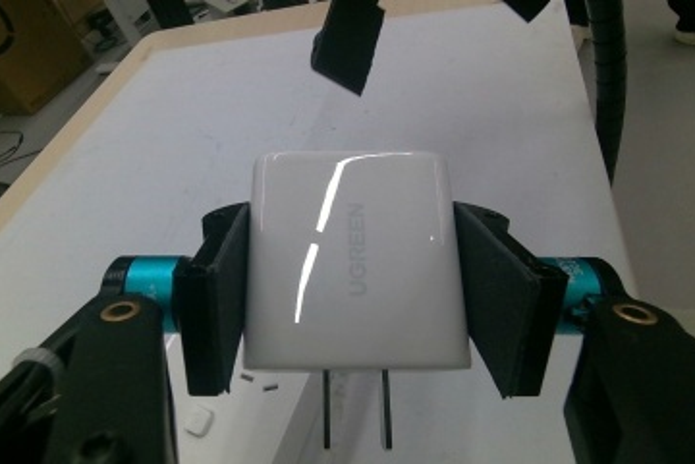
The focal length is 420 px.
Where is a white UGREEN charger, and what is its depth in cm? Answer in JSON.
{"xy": [356, 290], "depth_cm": 9.7}
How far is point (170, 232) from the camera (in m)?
0.345
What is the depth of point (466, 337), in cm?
9.5
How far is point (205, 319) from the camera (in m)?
0.078
